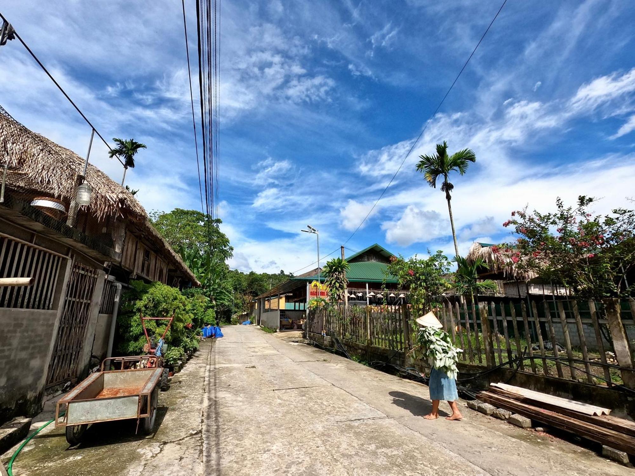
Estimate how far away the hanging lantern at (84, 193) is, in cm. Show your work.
Edge pixels: (85, 180), (81, 206)
Physical size ~ 40.0 cm
Size in pixels = sqrt((85 - 81)**2 + (206 - 180)**2) = 26 px
Focal length ~ 310 px
Depth = focal length * physical size / size in pixels = 310 * 40.0 / 26 = 476.9 cm
